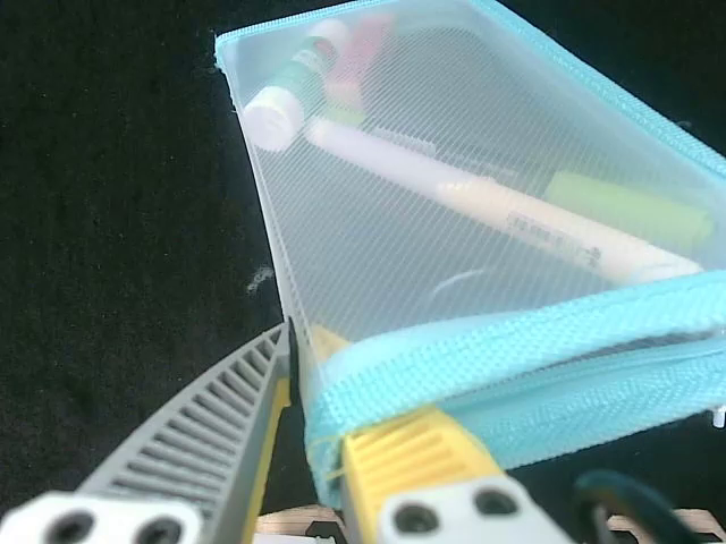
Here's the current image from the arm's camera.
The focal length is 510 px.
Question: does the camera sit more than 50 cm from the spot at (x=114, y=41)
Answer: No

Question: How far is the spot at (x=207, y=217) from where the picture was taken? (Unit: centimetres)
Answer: 26.5 cm

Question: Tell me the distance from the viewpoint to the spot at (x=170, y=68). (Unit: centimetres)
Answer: 25.5 cm

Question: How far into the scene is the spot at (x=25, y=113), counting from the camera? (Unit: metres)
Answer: 0.255 m

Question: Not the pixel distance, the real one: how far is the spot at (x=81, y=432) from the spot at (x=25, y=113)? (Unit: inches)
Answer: 6.6 in

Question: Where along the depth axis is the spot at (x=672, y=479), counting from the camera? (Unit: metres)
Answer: 0.298 m

